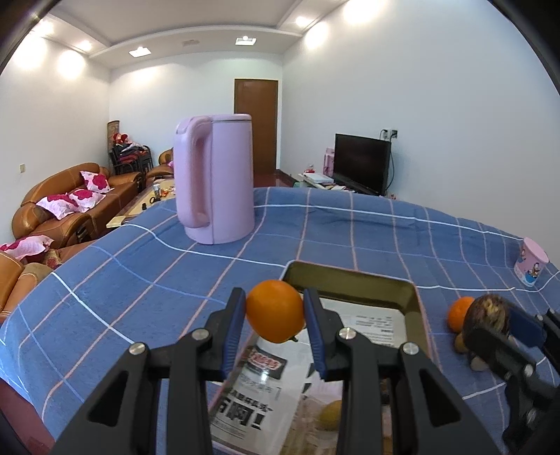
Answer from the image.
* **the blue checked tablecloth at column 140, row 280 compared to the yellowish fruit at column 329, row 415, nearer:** The yellowish fruit
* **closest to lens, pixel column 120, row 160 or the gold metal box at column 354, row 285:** The gold metal box at column 354, row 285
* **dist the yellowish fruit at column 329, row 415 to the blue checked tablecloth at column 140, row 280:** 27.1 cm
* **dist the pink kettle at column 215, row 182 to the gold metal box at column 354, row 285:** 24.1 cm
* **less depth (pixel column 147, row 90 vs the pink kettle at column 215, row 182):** The pink kettle at column 215, row 182
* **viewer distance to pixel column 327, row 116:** 227.0 cm
